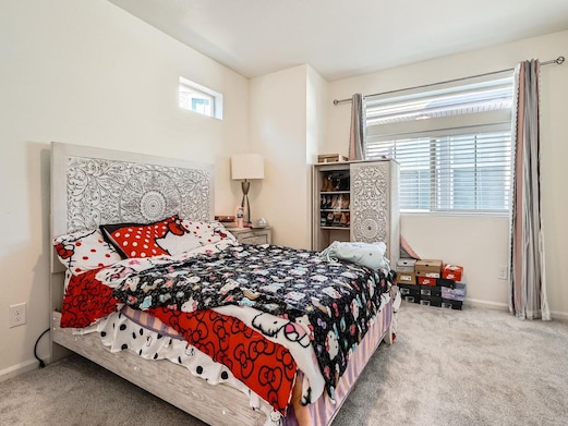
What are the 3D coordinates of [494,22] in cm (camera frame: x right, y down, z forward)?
(185, -167, 241)

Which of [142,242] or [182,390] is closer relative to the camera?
[182,390]

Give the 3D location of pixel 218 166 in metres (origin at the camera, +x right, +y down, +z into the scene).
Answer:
(-0.72, -0.53, 3.38)

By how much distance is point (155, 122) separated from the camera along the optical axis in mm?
2730

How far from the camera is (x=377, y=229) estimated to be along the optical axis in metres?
3.07

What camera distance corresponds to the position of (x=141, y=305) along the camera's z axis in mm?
1502

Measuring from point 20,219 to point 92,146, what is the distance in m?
0.65

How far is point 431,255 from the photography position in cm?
319

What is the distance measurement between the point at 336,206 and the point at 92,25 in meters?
2.73

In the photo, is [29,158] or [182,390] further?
[29,158]

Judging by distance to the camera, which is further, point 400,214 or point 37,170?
point 400,214

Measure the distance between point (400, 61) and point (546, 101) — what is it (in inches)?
57.5

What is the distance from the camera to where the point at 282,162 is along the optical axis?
3513 millimetres

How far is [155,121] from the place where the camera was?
273cm

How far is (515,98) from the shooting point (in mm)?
2628

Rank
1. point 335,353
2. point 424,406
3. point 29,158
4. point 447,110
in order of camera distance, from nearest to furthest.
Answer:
point 335,353 → point 424,406 → point 29,158 → point 447,110

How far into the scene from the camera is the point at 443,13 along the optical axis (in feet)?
7.63

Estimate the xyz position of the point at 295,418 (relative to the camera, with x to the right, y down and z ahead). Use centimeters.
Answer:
(5, 73, 106)

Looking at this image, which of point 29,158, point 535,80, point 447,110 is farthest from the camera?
point 447,110

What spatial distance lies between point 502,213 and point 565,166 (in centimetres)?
65

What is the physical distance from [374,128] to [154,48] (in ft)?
8.02

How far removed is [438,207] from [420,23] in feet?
6.01

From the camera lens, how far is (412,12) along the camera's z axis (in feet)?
7.64
